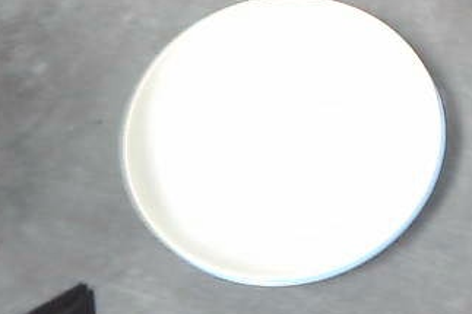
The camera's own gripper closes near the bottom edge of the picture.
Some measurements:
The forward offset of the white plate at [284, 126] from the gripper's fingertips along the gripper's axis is 32 centimeters.
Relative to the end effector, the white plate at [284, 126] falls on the left.
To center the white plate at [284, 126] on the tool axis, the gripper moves 2 centimeters left and 8 centimeters down.
